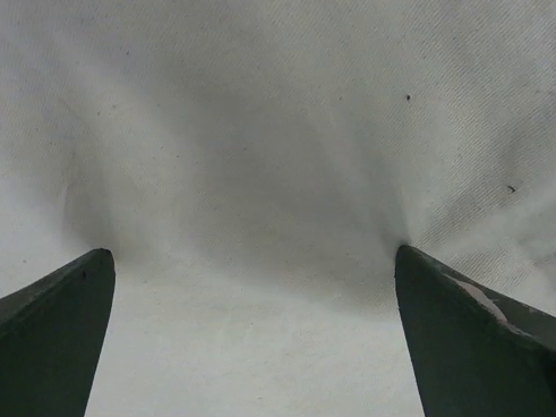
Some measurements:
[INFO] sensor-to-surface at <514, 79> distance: 111 mm
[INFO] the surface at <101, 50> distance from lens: 116 mm
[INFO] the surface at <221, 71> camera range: 116 mm
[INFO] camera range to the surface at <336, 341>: 178 mm
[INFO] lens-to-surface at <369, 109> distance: 119 mm
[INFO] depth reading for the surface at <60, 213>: 152 mm
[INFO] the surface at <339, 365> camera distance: 188 mm
